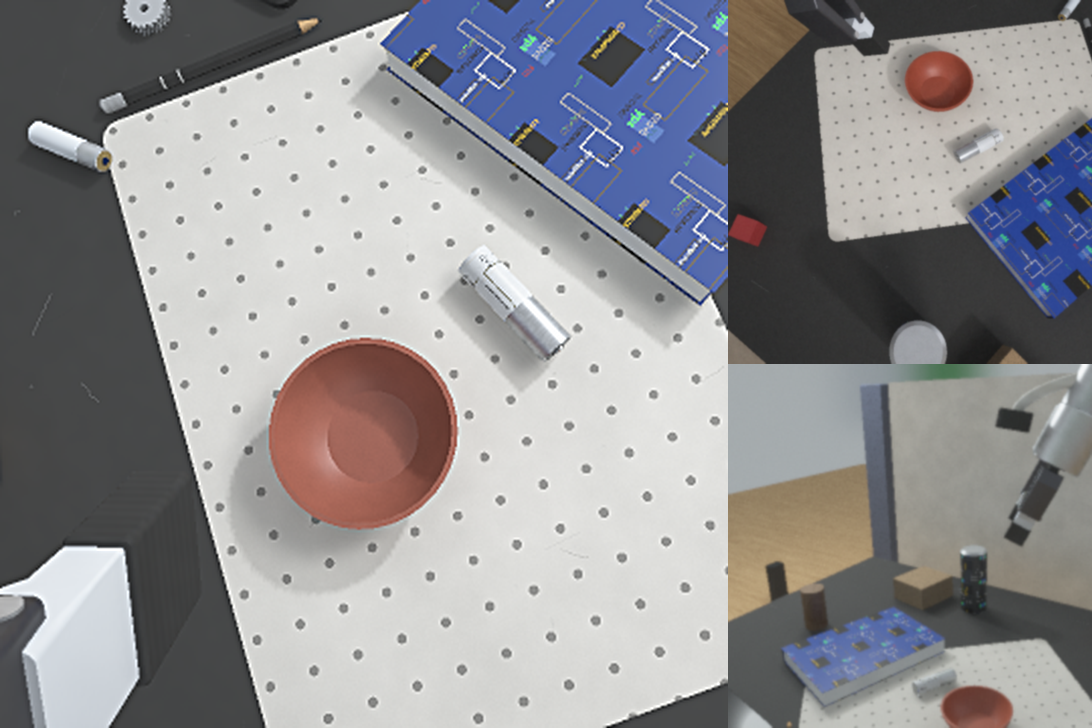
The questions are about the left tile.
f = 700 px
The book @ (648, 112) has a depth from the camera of 0.373 m.
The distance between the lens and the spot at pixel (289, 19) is 0.456 m.
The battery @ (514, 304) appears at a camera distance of 0.371 m.
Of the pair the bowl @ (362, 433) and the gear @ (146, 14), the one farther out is the gear.
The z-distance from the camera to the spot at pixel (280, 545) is 0.392 m.
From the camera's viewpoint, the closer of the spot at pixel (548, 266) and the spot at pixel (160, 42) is the spot at pixel (548, 266).
